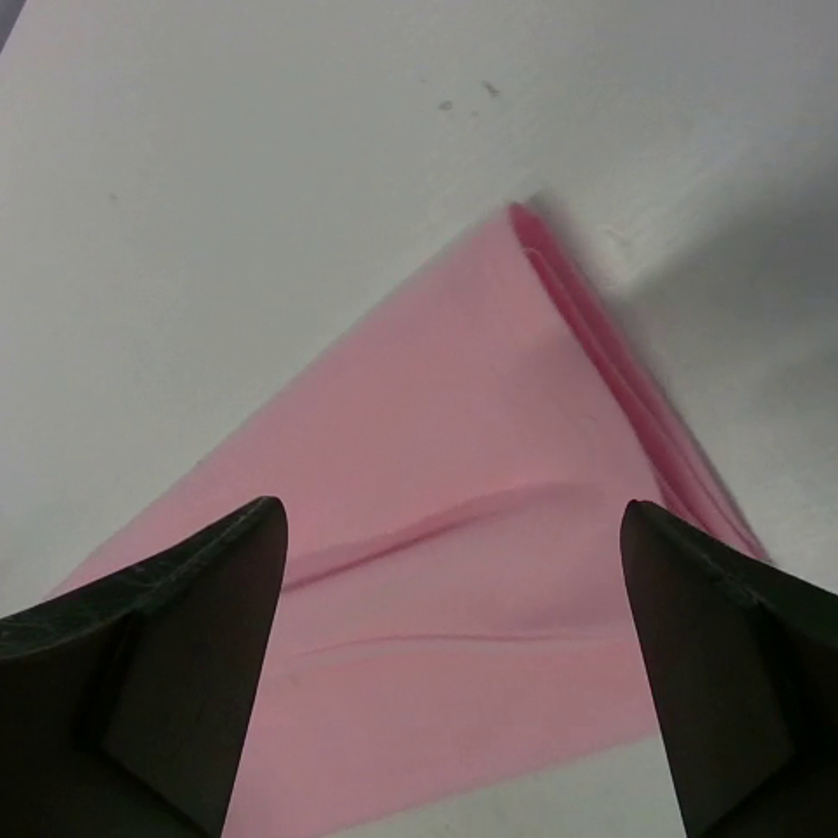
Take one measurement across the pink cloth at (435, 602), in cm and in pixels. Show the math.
Real size ~ 19.0 cm
Edge pixels: (289, 386), (545, 765)
Size in the image = sqrt((545 - 289)**2 + (765 - 386)**2) = 457 px
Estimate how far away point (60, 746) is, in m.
0.067
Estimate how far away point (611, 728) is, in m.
0.260
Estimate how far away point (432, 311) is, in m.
0.245
